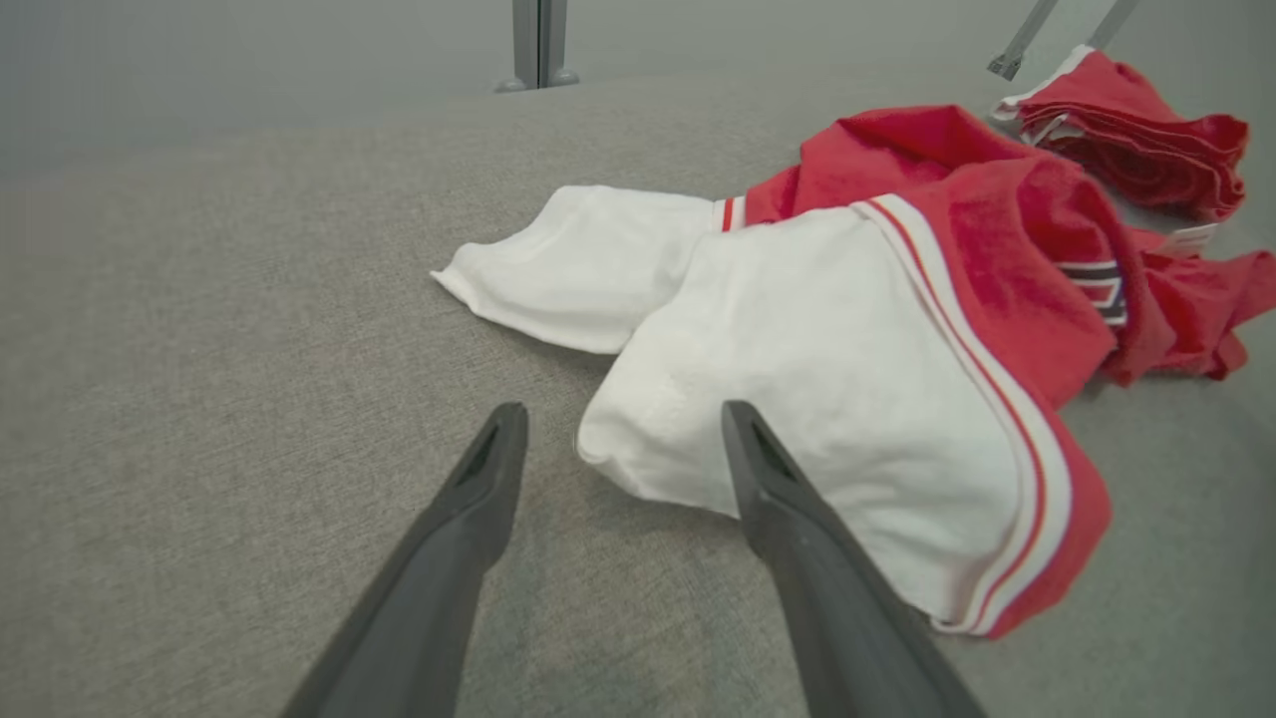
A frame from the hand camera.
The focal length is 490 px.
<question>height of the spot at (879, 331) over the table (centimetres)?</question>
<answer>5.1</answer>
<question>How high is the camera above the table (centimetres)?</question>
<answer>14.3</answer>
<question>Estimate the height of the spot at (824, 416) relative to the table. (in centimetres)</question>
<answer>5.0</answer>
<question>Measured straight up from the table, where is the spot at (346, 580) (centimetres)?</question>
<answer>0.0</answer>
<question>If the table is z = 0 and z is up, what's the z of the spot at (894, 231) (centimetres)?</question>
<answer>5.5</answer>
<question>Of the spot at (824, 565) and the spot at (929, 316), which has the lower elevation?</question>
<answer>spot at (929, 316)</answer>
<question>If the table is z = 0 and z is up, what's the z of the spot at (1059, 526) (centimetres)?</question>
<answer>3.5</answer>
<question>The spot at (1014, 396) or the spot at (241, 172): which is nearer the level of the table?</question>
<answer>spot at (241, 172)</answer>
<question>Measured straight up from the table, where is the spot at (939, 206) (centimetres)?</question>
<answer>5.9</answer>
